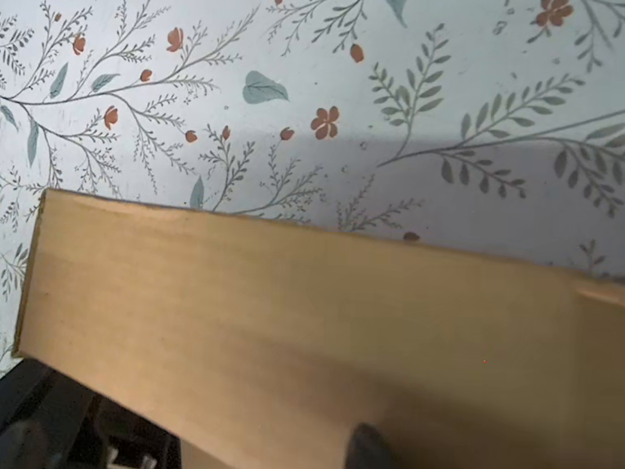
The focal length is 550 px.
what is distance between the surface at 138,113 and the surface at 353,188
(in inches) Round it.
7 inches.
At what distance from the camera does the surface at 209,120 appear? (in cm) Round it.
32 centimetres.
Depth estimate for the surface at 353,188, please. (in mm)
281 millimetres.
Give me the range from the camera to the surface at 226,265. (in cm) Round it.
13 centimetres.
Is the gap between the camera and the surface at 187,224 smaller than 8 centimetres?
No.
